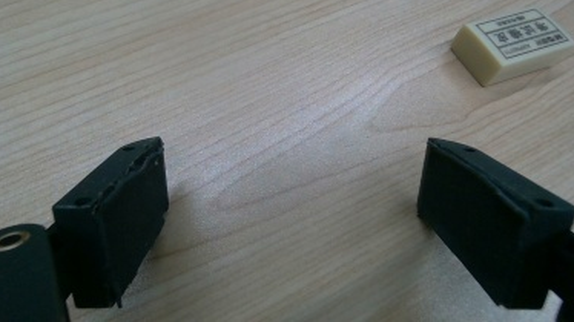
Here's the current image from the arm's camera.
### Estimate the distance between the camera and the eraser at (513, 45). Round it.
12cm

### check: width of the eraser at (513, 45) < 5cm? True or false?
true

